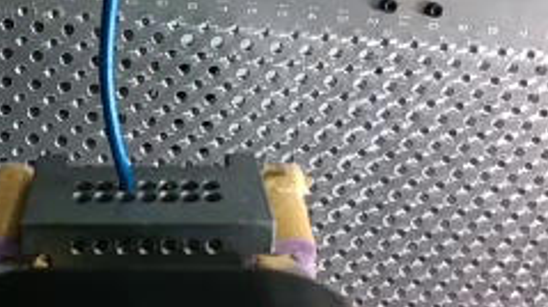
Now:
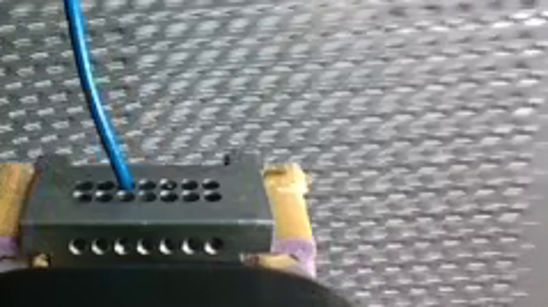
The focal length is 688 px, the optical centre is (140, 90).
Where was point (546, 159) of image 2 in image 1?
out of view
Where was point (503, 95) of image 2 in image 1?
out of view
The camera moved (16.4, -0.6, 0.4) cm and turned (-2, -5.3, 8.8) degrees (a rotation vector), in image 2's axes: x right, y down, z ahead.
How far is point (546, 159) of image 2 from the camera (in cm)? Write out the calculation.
Match in image 1: out of view, so can't triangulate
Depth ≈ 47.2 cm
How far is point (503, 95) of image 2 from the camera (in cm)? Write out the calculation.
Match in image 1: out of view, so can't triangulate
Depth ≈ 45.7 cm
